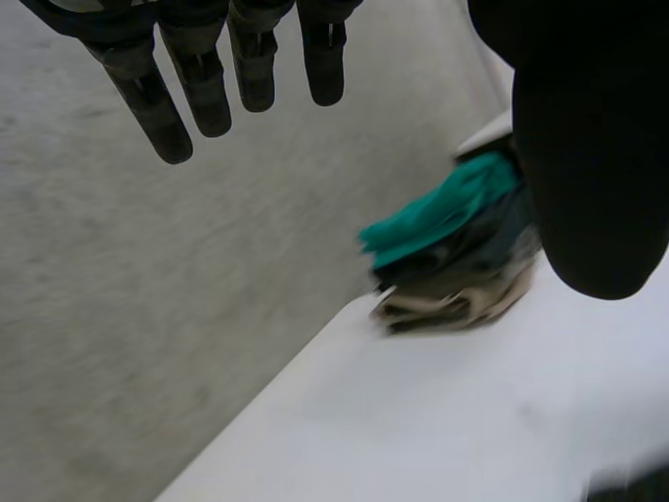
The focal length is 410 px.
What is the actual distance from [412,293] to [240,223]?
392 mm

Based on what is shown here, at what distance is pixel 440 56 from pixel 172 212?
1673 millimetres

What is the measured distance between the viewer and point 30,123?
0.603 m

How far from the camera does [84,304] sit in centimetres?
59.5

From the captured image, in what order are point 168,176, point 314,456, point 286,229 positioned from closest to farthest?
point 314,456
point 168,176
point 286,229

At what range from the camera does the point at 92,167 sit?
65.2 centimetres

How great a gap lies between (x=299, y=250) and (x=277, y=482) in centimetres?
54.0

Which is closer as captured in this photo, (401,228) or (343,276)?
(401,228)

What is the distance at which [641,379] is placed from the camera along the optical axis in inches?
14.24

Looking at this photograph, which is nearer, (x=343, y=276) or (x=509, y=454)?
(x=509, y=454)

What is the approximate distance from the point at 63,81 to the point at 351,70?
2.871 feet

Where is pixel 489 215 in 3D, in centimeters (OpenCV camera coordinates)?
(21.0, -5.3, 55.7)

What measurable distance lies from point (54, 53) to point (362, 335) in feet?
2.294

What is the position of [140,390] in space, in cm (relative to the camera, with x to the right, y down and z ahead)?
(-29.7, 20.7, 62.1)

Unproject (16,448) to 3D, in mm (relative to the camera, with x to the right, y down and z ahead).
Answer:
(-393, 238, 501)

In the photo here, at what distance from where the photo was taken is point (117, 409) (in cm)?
59.2

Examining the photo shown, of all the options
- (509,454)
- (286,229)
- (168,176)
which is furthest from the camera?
(286,229)

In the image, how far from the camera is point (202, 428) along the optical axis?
2.217ft

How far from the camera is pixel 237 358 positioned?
756mm

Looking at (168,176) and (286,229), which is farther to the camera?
(286,229)

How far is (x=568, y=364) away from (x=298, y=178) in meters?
0.731

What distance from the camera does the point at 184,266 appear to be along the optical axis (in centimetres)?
72.5

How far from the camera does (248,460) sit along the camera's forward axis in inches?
22.10
